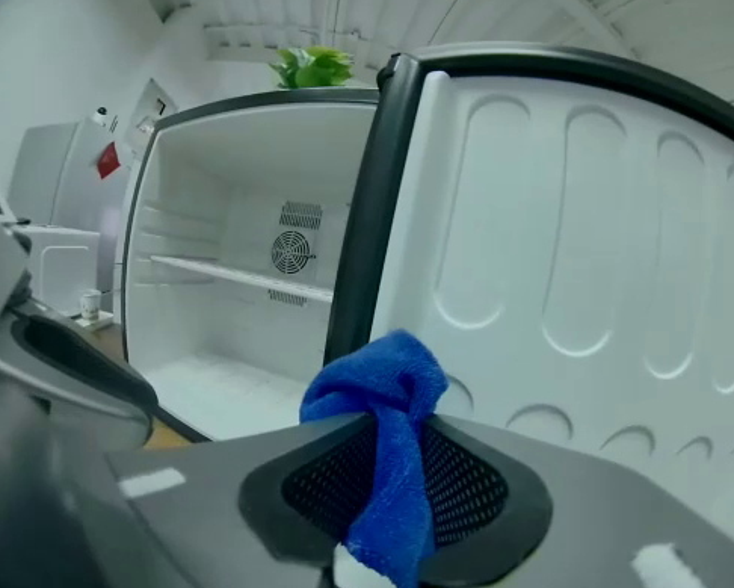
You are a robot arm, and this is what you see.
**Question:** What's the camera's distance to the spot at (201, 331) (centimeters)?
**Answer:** 45.1cm

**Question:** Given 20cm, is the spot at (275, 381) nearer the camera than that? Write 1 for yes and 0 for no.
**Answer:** 0

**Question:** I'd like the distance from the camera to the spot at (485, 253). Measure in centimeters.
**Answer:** 11.5cm

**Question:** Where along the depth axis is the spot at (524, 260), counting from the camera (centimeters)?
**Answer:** 10.4cm

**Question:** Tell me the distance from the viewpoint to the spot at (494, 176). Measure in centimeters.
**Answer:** 11.1cm

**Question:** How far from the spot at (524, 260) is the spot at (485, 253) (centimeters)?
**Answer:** 2.2cm

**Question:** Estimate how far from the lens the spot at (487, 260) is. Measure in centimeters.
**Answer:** 11.5cm

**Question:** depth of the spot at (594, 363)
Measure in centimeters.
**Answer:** 8.3cm

